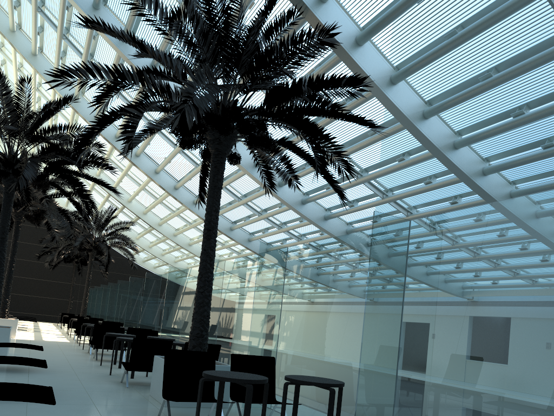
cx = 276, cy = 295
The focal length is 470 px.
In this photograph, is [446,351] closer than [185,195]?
Yes

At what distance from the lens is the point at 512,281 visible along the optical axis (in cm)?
403

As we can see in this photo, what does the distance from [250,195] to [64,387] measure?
11154 mm

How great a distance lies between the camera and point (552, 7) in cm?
641

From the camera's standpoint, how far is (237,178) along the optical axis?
15.6 m

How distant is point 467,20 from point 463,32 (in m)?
0.37

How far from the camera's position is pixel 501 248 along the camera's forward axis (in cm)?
417

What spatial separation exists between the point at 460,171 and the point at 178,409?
287 inches

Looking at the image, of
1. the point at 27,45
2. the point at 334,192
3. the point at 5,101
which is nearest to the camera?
the point at 5,101

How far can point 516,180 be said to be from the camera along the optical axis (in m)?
10.4

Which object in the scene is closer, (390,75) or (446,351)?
(446,351)

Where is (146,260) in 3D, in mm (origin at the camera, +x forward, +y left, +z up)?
(35414, 9810, 2671)

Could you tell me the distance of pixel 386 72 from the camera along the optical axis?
877 cm

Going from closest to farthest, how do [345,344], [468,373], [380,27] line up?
[468,373], [345,344], [380,27]

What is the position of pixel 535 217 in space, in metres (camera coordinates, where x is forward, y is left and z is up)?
(3.91, -2.15, 0.65)

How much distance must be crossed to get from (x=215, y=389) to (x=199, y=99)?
4088 millimetres

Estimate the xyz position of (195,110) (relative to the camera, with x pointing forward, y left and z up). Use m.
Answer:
(5.92, 1.03, 2.32)

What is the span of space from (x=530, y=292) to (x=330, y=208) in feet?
38.9

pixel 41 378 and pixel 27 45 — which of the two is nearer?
pixel 41 378

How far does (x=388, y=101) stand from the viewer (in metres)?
8.86

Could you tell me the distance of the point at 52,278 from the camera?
34103 mm

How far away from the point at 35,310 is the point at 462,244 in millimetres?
34697

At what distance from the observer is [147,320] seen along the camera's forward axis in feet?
49.6
